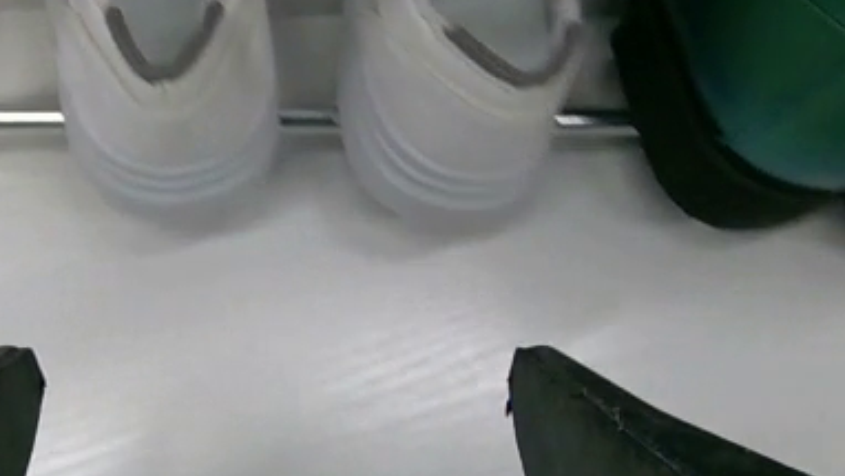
Operator: In the photo, is the dark green shoe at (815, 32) right or left of the white sneaker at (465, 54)?
Robot: right
Operator: Would the fingertips undershoot the level of the white sneaker were the gripper moved 7 cm forward along its axis? (yes/no)
Robot: yes
